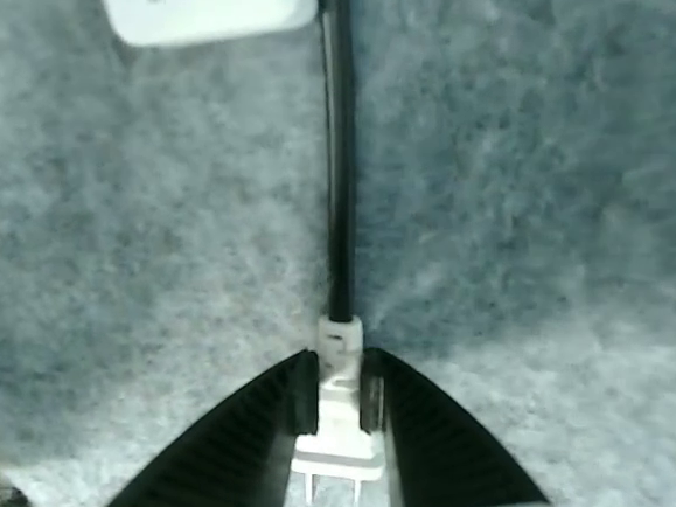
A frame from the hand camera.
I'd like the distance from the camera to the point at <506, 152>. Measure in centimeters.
around 9.7 cm
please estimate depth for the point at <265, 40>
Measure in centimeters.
around 9.5 cm
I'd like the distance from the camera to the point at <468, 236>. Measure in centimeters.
around 10.5 cm
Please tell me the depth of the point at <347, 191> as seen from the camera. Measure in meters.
around 0.104 m
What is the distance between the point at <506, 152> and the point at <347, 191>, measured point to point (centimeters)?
around 3.1 cm
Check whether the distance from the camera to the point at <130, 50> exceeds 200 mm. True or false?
false
